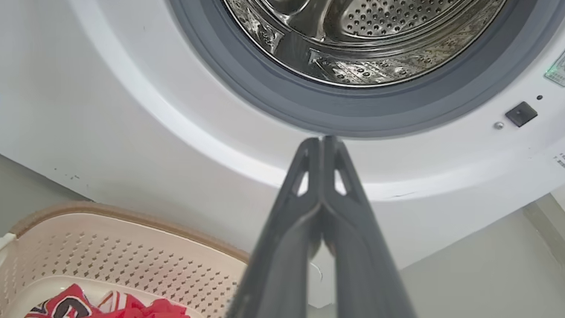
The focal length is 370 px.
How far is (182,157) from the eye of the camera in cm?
44.0

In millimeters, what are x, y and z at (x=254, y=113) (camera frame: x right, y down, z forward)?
(-30, -49, 402)

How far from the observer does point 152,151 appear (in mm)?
444

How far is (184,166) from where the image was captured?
1.473ft

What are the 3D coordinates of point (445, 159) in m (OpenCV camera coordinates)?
(0.178, 0.002, 0.386)

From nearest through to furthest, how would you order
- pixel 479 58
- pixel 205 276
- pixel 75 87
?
pixel 479 58, pixel 75 87, pixel 205 276

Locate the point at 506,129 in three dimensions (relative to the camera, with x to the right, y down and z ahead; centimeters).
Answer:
(22.6, -2.9, 34.5)

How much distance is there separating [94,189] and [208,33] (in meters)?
0.292

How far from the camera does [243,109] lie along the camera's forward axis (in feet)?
1.313

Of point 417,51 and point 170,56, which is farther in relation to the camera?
point 417,51

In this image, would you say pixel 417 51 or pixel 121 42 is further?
pixel 417 51

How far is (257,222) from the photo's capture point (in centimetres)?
49.6

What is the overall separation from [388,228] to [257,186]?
16.9 centimetres

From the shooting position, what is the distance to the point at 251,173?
1.435ft

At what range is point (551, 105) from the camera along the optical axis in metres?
0.317

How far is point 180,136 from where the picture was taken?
1.368ft

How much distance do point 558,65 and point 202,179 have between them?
39.1cm

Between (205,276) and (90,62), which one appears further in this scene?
(205,276)

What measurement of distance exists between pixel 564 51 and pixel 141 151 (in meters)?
0.445

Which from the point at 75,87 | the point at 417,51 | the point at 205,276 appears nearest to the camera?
the point at 75,87

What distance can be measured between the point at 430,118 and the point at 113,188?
40.3cm

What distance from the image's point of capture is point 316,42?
0.715m

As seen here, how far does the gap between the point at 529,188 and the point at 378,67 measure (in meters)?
0.365
